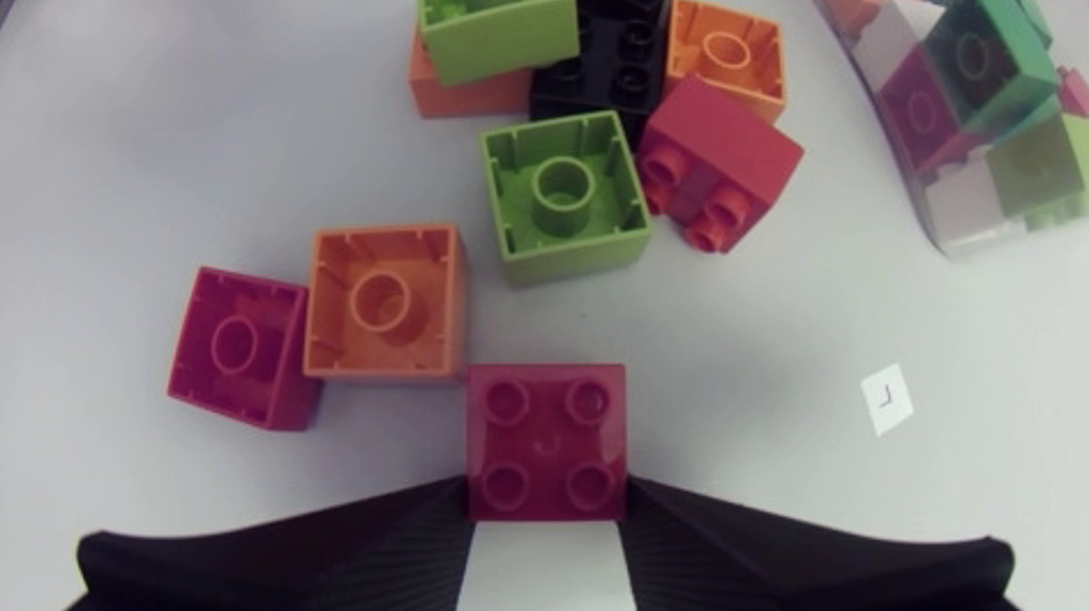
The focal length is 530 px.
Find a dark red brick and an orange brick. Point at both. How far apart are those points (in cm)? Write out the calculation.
Dark red brick: at (547, 432), depth ~ 9.9 cm
Orange brick: at (386, 305), depth ~ 11.1 cm
Gap across the image ~ 4.4 cm
Depth gap = 11.1 - 9.9 = 1.2 cm
Total distance = sqrt(gap across the image**2 + depth gap**2) = sqrt(4.4**2 + 1.2**2) = 4.6 cm
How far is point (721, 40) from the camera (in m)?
0.12
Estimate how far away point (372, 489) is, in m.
0.12
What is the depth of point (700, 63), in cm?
11.9
